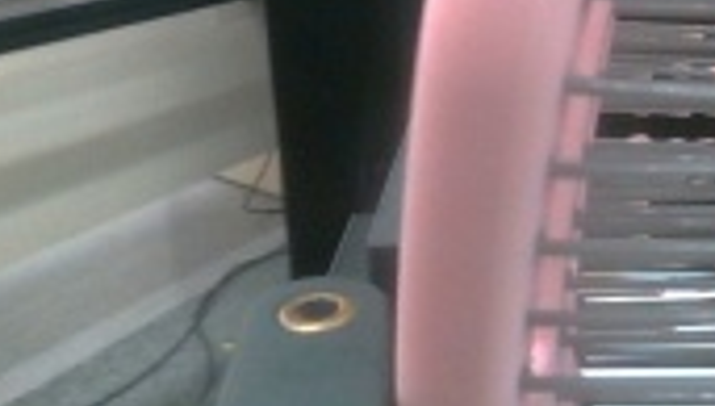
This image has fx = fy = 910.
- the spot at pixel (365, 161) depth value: 1.55m
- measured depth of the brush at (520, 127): 0.06m
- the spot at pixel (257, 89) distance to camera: 1.81m
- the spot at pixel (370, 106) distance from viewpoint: 1.51m
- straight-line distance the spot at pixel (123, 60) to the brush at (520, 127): 1.59m
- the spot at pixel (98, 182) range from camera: 1.62m
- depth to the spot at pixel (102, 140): 1.60m
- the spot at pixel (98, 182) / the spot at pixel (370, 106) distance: 0.48m
